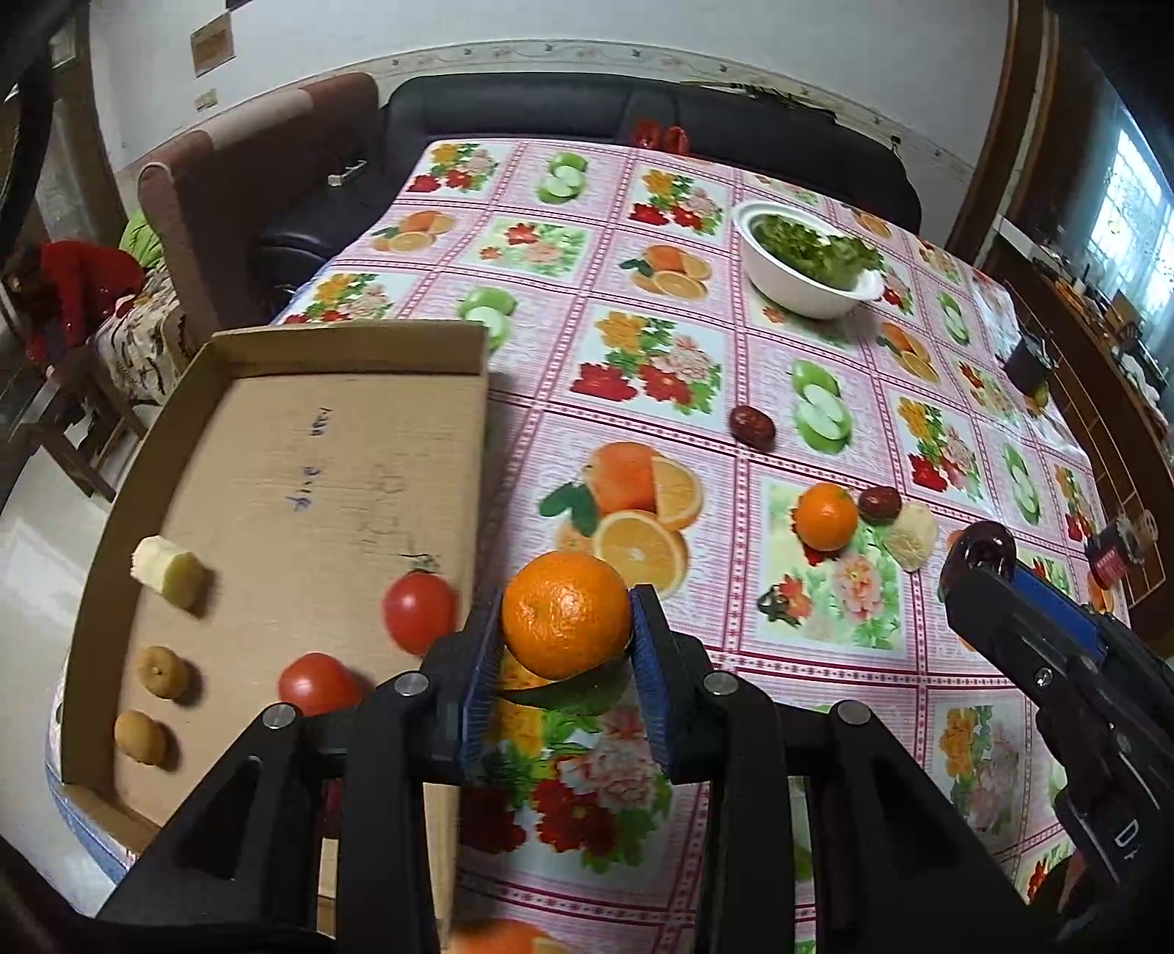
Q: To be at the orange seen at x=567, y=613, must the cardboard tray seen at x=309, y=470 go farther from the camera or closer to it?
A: closer
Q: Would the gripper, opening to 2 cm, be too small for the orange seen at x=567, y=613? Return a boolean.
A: True
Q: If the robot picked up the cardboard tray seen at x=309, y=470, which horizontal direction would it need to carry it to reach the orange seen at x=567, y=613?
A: right
